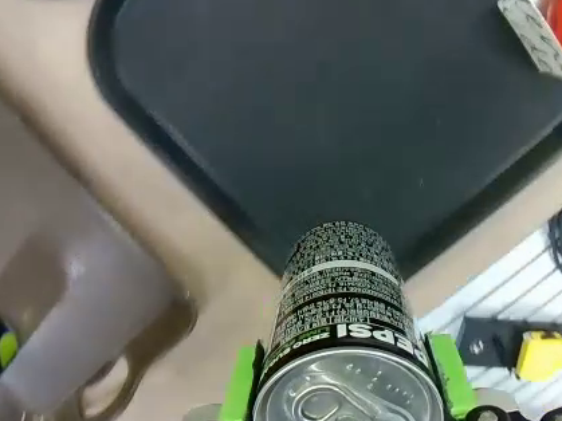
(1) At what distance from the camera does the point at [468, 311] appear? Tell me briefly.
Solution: 49.4 centimetres from the camera.
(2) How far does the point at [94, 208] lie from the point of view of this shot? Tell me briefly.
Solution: Somewhere near 31.9 centimetres.
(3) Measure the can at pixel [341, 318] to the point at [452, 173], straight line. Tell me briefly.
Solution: Just about 19.8 centimetres.
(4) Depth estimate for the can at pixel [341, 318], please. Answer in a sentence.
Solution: I'd say 12.2 centimetres.
